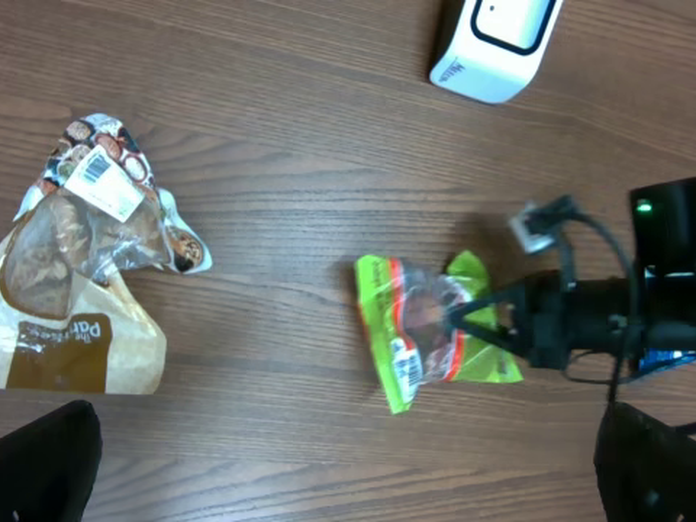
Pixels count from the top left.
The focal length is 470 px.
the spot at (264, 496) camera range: 16.5 inches
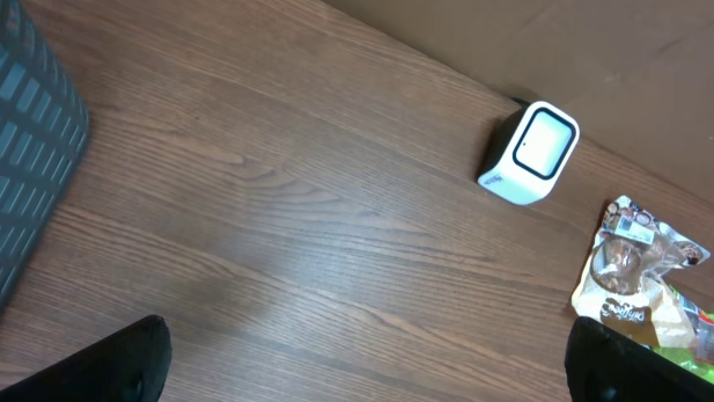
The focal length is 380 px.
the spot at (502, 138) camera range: 20.9 inches
